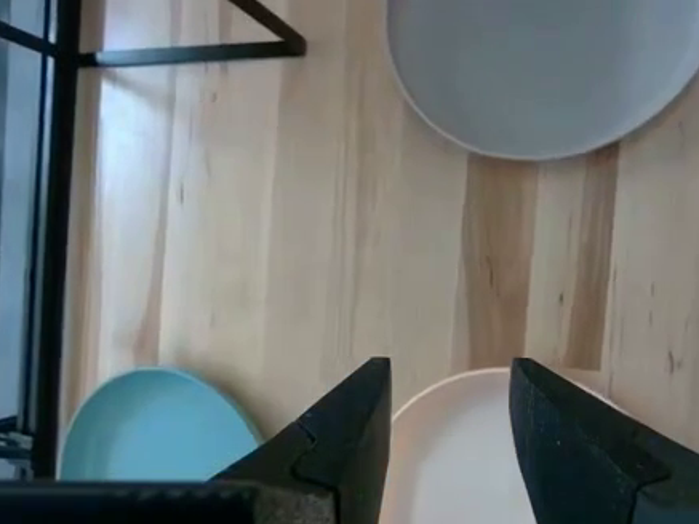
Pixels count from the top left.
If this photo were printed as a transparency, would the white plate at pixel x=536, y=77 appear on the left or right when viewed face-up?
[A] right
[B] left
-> [A]
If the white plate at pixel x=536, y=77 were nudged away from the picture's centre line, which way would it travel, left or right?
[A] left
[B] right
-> [B]
